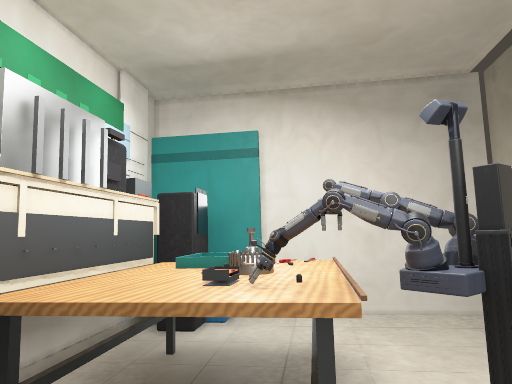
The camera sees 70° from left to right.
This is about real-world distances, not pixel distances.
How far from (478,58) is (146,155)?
13.155ft

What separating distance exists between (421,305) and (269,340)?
6.513 ft

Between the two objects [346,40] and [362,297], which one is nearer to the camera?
[362,297]

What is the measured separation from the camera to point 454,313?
4170mm

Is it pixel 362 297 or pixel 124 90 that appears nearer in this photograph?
pixel 362 297

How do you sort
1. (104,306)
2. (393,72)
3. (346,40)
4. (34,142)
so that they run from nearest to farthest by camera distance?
(104,306), (34,142), (346,40), (393,72)

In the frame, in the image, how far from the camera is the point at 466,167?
4319 mm

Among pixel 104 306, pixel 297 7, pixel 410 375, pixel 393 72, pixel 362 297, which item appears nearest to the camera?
pixel 362 297

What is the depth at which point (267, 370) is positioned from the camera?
263.9 cm

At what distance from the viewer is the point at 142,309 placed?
1.30m

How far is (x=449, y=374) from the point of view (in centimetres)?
247.6

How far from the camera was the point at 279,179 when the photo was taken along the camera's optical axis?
4654 millimetres

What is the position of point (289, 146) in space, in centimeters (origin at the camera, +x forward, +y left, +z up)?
(468.0, -42.9, 58.2)

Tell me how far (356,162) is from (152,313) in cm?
369.8

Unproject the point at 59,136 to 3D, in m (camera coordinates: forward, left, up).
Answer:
(2.350, 1.263, 0.357)

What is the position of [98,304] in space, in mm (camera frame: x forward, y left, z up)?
(1328, 572, -409)

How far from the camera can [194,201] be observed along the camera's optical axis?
390.6cm

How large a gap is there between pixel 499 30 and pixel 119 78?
12.911ft

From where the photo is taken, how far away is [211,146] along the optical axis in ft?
15.62

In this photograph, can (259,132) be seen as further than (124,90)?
Yes

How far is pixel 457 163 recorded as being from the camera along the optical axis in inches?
59.93

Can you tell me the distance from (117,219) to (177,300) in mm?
1820

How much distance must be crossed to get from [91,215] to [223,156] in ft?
7.60
